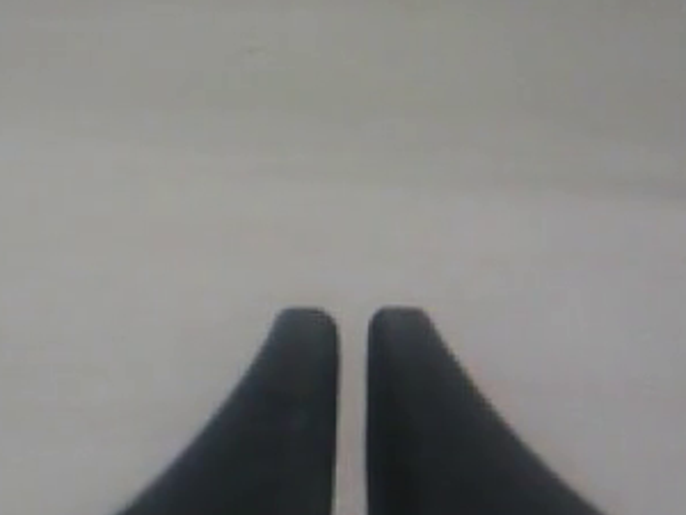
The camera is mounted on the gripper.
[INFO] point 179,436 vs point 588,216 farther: point 588,216
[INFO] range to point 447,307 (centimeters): 41
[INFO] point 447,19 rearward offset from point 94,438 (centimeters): 21
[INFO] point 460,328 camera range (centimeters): 40
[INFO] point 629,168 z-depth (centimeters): 47
